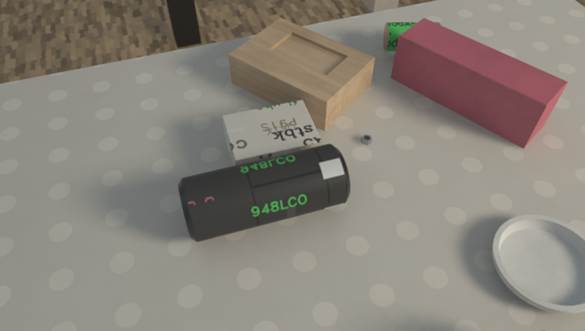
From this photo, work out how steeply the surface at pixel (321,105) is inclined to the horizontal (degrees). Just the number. 90
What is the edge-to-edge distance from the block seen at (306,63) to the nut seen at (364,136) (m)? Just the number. 0.04
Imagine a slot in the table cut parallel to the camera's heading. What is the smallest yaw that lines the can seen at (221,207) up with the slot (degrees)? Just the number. 72
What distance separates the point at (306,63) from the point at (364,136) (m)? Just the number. 0.10
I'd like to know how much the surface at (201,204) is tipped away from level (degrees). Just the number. 33
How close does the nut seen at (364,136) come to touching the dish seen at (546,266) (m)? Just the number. 0.14
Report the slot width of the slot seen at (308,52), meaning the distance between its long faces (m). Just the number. 0.04
